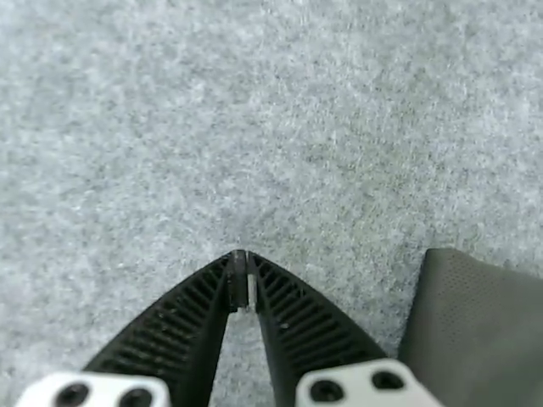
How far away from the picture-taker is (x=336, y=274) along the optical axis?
0.129 meters

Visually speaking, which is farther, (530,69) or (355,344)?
(530,69)

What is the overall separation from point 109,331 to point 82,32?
9.1 centimetres

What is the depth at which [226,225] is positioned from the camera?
0.123m

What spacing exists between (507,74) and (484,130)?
22 millimetres

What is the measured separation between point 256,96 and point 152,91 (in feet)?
0.105

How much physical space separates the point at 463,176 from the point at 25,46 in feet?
0.478

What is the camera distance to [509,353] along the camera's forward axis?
5.08 inches

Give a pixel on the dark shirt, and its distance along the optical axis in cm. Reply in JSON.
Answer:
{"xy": [475, 330], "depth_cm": 12.8}

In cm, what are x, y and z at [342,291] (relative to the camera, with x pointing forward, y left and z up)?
(13.0, -2.7, -3.1)

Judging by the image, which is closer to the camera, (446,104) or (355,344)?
(355,344)

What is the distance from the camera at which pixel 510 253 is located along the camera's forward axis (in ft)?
0.454

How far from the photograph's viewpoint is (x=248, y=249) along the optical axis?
12.4 centimetres

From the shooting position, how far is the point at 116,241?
0.119 m

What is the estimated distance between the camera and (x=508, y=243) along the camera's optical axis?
13.8 cm

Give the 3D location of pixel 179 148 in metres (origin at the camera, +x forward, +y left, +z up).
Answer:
(0.120, 0.025, 0.015)

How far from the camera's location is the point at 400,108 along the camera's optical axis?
13.0cm

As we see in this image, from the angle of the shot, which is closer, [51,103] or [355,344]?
[355,344]
